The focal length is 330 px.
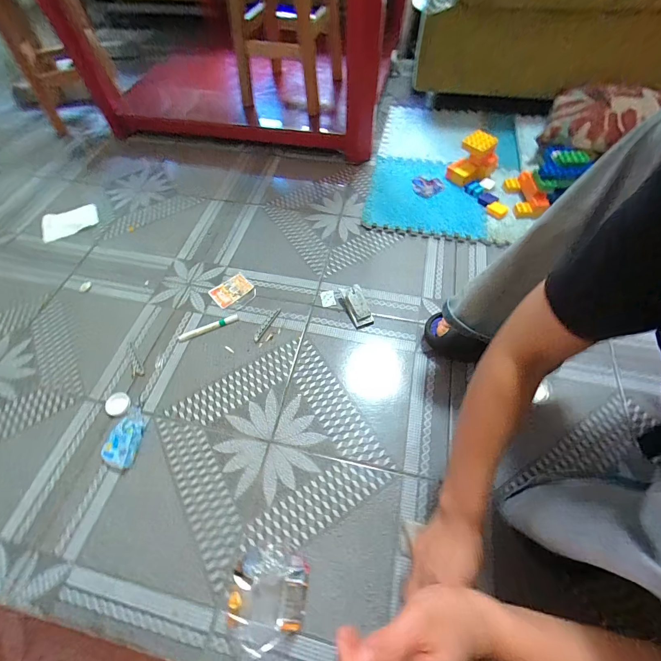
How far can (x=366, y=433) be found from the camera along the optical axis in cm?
57.9

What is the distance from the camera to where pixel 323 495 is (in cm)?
52.5

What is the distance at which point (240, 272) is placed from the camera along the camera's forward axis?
2.526ft

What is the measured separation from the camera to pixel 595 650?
0.820 feet

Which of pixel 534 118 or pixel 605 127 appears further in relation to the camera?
pixel 534 118

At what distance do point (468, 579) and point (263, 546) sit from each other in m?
0.289

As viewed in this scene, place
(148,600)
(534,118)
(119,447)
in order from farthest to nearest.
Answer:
1. (534,118)
2. (119,447)
3. (148,600)

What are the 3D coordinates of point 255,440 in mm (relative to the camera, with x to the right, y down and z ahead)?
(-132, 195, 574)

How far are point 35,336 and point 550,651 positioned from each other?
0.936 m

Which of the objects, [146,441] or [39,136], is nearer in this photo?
[146,441]

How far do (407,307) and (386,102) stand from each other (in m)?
0.878

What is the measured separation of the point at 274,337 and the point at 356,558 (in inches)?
16.22

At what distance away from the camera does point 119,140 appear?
3.554ft

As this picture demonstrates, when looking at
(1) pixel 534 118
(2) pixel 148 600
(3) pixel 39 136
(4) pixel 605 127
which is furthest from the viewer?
(3) pixel 39 136

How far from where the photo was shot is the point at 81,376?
64.2 cm

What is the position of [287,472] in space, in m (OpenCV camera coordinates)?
(-0.072, 0.238, 0.543)

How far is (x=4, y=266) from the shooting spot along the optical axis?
31.03 inches

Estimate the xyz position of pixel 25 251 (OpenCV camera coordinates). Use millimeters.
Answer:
(-772, -201, 817)

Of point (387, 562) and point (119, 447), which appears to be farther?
point (119, 447)

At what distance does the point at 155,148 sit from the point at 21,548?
1.088 meters

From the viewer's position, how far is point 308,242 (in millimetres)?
844

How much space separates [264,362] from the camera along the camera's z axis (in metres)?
0.656

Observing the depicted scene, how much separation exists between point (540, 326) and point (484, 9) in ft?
2.812
